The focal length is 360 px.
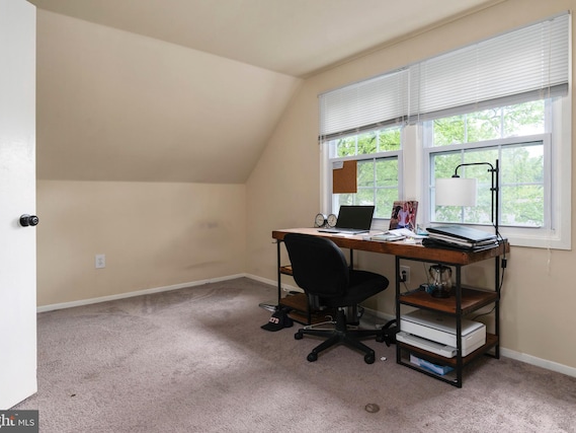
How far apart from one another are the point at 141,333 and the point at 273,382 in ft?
4.28

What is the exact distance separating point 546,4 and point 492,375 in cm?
215

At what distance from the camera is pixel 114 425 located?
1645 mm

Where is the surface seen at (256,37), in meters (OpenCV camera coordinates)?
(-0.24, -1.35, 2.71)

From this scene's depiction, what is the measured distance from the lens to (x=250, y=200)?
461 centimetres

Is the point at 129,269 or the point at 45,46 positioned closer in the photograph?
the point at 45,46

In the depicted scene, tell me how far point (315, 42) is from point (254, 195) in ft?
6.97

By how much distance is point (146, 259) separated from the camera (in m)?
3.95

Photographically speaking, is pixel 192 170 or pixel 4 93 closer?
pixel 4 93

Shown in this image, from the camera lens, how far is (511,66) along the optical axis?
2.20 meters

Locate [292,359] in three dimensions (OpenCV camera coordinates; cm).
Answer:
(3, 91, 229)

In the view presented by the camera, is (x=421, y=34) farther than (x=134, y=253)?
No

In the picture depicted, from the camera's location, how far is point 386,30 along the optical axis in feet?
8.64

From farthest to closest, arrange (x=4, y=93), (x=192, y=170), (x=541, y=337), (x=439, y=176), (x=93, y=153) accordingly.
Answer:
(x=192, y=170)
(x=93, y=153)
(x=439, y=176)
(x=541, y=337)
(x=4, y=93)

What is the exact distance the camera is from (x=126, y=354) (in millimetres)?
2408

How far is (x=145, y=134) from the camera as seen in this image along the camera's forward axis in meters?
3.45

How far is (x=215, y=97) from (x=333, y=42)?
4.08 ft

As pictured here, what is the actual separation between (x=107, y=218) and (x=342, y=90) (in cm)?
265

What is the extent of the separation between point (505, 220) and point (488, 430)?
1.30 m

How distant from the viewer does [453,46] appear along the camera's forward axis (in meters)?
2.48

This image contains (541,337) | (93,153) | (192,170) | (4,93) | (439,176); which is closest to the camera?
(4,93)

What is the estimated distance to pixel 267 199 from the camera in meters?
4.27

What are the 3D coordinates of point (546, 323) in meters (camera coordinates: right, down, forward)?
(1.53, 0.63, 2.11)
